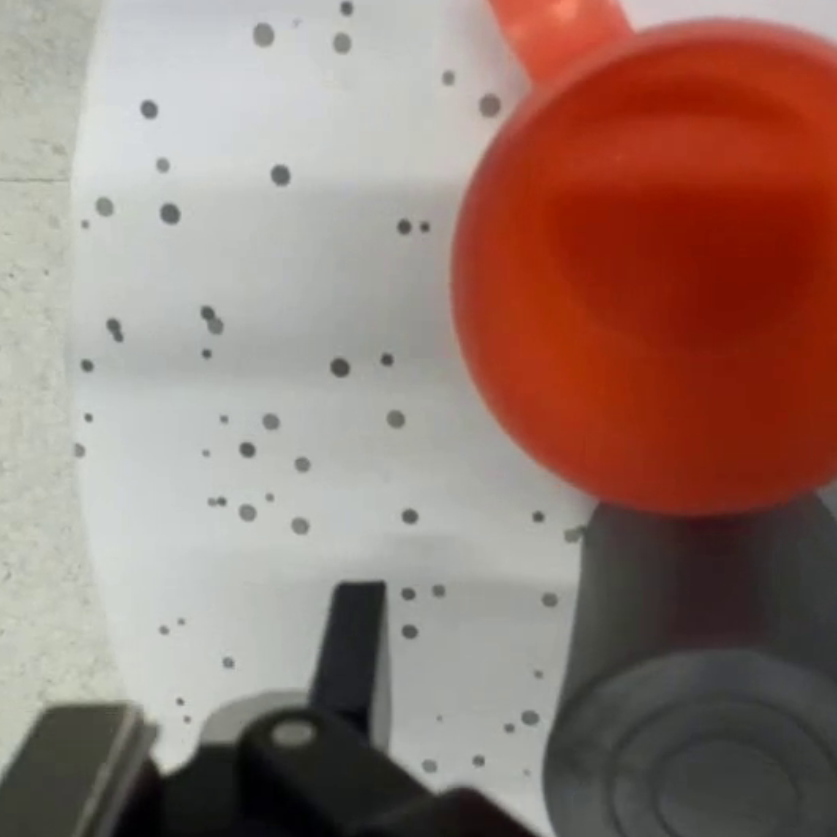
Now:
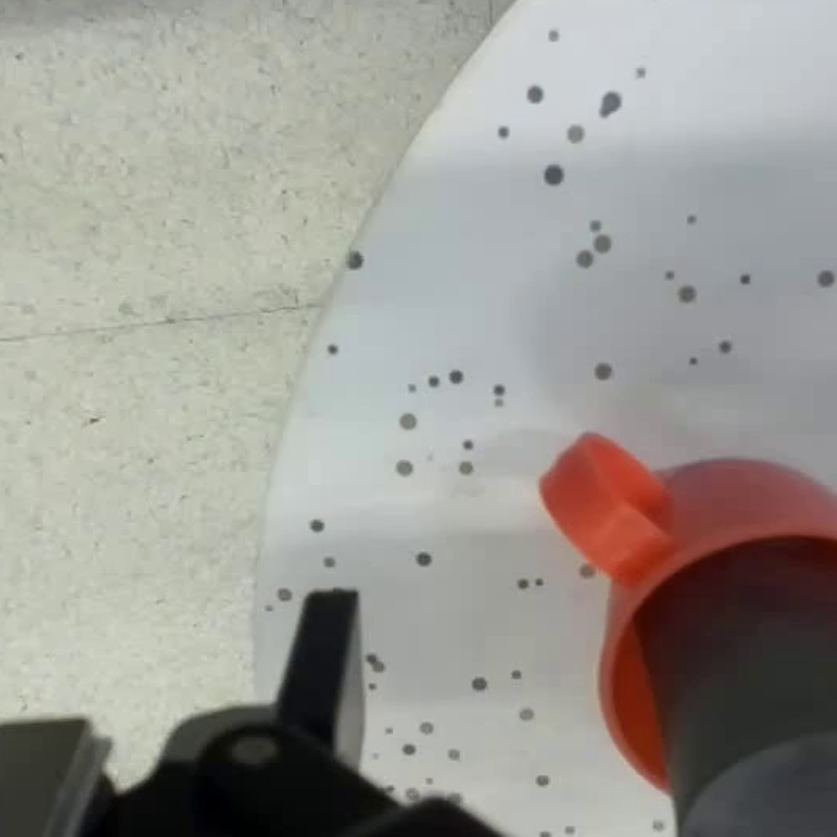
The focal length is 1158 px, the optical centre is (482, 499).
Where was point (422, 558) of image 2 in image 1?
[269, 181]
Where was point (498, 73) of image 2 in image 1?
out of view
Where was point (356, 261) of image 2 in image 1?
out of view
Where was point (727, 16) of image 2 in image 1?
out of view
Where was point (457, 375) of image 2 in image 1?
out of view
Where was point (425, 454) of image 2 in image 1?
[280, 23]
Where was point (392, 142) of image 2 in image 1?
hidden
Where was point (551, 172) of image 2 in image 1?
out of view
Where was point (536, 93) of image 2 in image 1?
out of view
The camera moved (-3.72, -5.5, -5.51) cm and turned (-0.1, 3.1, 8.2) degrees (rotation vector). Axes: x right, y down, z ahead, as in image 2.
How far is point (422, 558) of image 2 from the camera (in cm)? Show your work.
Match in image 1: (269, 181)
Lens distortion: small
Corrected for the turn = (269, 181) rotated by (0.1, -3.1, -8.2) degrees = (159, 213)
Disparity in y = 213 - 558 = -345 px
Pixels from centre = 213 - 499 = -286 px
Depth = (focal length * move down - pixels from centre * move ahead) / disparity = (1158 * (-5.5) - (-286) * (-5.51)) / (-345) = (-6369 - 1575.86) / (-345) = -7944.86 / (-345) = 23.0 cm
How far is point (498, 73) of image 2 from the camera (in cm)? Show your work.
Match in image 1: out of view, so can't triangulate
Depth by eye ~ 19.0 cm
